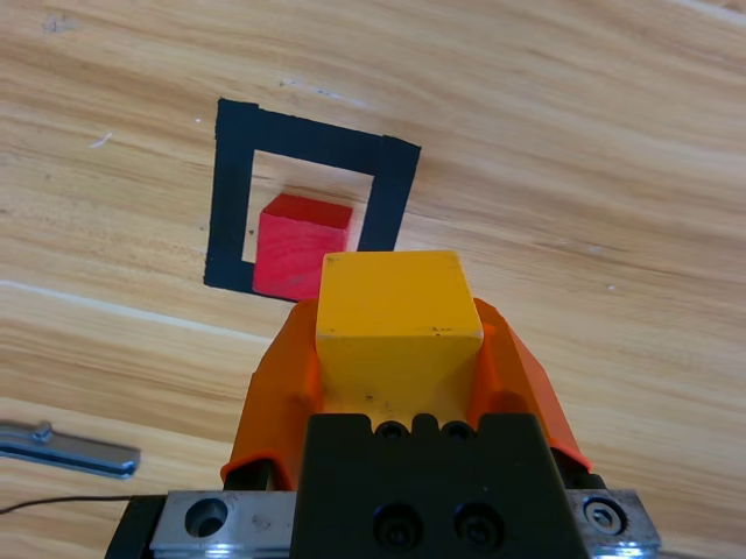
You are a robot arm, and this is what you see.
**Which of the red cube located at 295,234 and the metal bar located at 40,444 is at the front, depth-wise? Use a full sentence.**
Of the metal bar located at 40,444 and the red cube located at 295,234, the one nearer the lens is the red cube.

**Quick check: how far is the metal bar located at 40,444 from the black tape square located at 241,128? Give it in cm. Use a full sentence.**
distance from the metal bar located at 40,444 to the black tape square located at 241,128 is roughly 25.9cm

